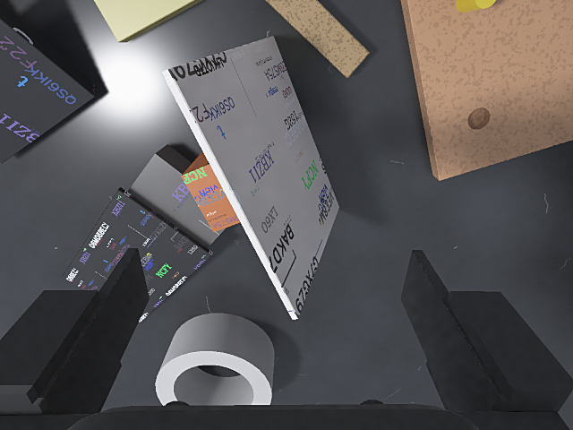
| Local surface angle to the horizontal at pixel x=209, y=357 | 0° |
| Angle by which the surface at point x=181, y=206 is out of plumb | 90° |
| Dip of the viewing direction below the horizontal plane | 64° |
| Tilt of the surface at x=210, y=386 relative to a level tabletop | 90° |
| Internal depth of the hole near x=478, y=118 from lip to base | 0.8 centimetres |
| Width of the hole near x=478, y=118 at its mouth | 1.5 centimetres |
